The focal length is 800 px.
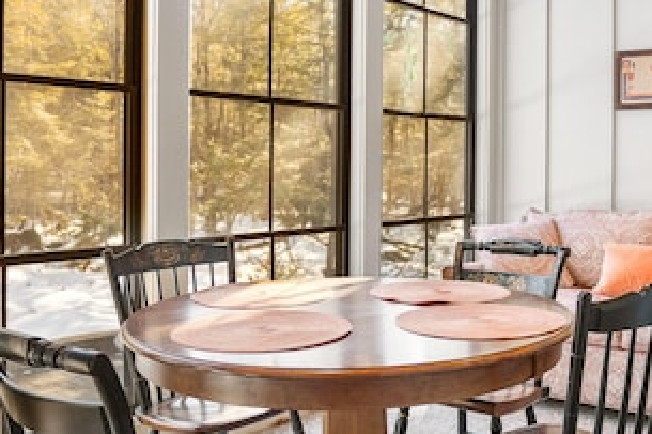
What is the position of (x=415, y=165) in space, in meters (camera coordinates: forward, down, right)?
(4.40, -0.29, 0.50)

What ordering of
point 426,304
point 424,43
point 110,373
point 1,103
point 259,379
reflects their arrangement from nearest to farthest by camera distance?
point 110,373 < point 259,379 < point 426,304 < point 1,103 < point 424,43

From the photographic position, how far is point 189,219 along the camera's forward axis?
3.16 m

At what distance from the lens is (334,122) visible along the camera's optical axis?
12.6 feet

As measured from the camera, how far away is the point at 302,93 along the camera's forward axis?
3.64 m

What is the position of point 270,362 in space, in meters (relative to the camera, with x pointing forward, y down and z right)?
(1.57, 0.27, -0.10)

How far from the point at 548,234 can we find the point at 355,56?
1385 millimetres

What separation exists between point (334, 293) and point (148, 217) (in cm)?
96

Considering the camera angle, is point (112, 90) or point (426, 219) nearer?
point (112, 90)

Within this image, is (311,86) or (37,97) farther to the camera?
(311,86)

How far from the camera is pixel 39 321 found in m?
2.77

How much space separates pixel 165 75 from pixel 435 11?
2041 mm

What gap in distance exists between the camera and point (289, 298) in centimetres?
226

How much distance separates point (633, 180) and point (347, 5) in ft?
6.26

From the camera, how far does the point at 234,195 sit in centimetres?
336

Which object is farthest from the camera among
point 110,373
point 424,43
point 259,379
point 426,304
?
point 424,43

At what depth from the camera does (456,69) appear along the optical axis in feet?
15.5

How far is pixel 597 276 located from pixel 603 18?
152cm

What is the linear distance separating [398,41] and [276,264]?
4.77 feet

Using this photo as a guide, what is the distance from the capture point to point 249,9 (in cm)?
337

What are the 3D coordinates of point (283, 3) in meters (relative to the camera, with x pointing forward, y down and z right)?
(3.52, -0.95, -0.19)

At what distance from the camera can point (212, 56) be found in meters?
3.23
